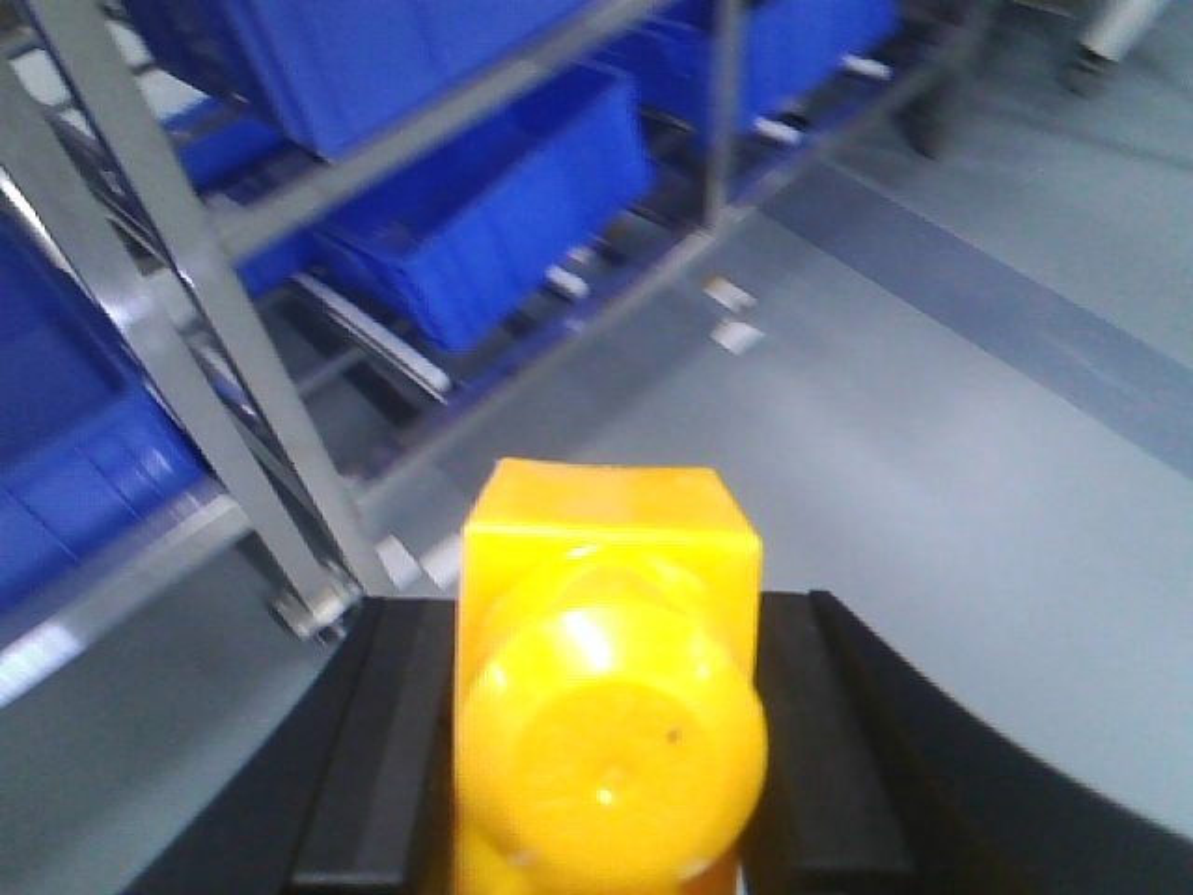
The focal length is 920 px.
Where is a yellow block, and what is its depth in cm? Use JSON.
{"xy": [612, 718], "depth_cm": 8.0}
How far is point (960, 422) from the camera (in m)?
1.419
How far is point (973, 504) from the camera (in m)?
1.333
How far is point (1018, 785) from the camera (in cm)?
7.4
